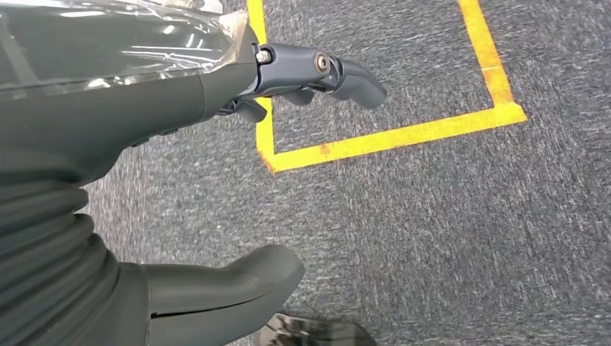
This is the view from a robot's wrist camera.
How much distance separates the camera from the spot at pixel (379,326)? Approximately 44.5 centimetres.
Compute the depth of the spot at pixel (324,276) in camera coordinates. It's about 47.5 centimetres away.
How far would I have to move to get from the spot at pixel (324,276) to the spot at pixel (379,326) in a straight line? About 10.5 centimetres apart.
